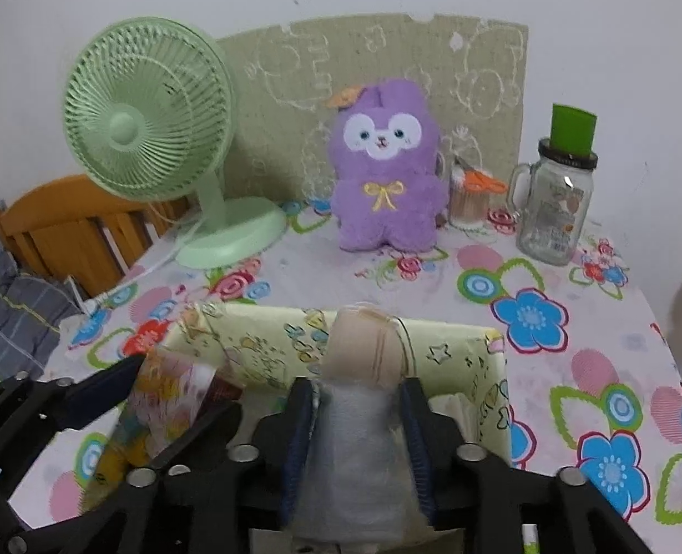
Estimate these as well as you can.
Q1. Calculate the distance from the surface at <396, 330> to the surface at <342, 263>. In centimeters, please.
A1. 27.0cm

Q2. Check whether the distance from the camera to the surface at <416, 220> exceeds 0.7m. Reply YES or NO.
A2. NO

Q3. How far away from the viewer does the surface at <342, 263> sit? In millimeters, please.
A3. 398mm

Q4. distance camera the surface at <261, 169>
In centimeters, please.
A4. 52.5cm

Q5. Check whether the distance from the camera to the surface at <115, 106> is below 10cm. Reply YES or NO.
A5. NO

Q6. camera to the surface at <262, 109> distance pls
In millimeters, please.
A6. 460mm

